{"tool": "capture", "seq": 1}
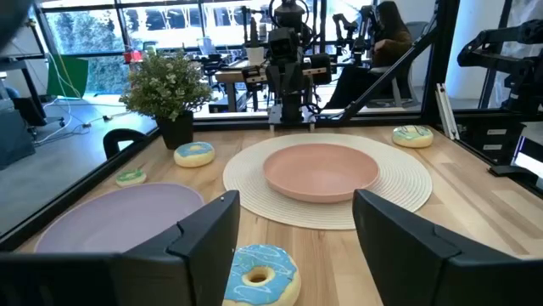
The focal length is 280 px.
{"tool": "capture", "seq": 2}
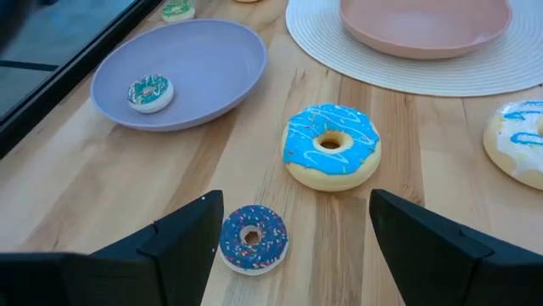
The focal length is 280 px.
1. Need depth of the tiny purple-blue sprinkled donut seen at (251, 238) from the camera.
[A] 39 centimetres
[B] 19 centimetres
B
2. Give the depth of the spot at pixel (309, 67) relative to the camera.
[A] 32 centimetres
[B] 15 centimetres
A
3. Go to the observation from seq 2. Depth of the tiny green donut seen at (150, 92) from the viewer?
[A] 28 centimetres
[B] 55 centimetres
A
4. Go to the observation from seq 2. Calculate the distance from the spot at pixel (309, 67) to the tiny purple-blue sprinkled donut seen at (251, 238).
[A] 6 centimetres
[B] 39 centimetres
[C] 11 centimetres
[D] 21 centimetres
D
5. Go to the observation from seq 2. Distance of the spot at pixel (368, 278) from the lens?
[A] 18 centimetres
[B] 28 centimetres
A
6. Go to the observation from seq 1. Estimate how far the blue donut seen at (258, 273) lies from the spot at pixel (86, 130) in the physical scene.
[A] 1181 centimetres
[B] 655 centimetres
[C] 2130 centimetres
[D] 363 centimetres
D
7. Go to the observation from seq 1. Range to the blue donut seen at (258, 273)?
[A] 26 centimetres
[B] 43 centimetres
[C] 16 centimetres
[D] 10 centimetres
A
